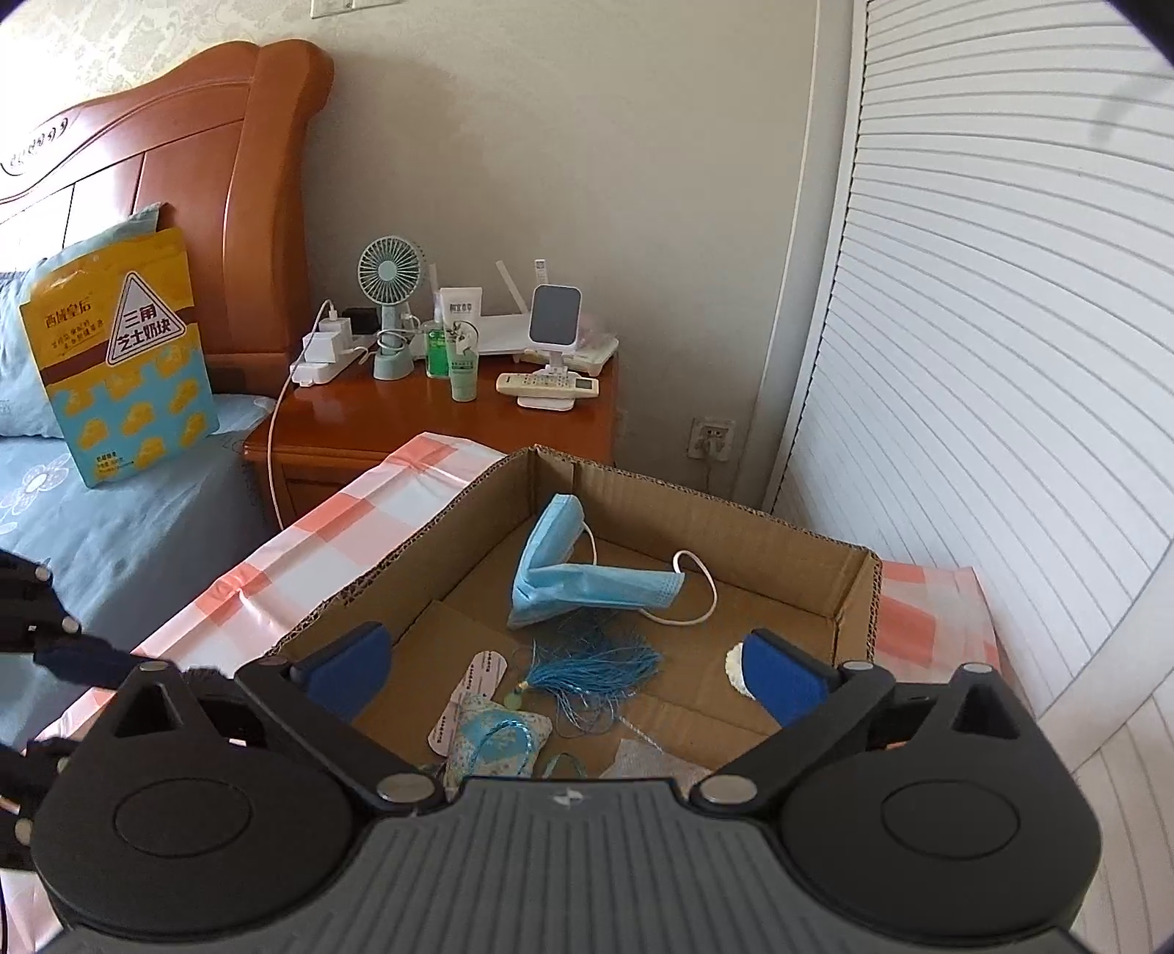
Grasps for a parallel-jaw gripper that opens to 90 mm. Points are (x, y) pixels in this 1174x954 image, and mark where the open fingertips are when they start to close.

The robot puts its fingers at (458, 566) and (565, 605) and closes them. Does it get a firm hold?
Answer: No

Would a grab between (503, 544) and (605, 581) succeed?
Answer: Yes

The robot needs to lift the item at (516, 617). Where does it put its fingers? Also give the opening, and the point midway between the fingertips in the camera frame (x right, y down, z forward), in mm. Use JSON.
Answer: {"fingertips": [[561, 630], [594, 536]], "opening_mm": 90, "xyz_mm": [7, 45, 332]}

